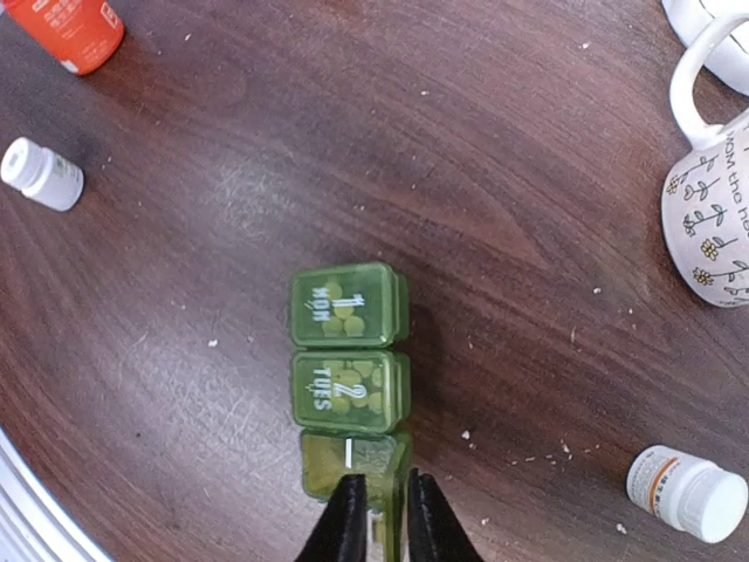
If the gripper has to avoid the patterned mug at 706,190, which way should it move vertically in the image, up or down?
Down.
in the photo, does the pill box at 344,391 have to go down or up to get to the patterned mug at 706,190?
Up.
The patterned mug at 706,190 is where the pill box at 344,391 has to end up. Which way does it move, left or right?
Right.
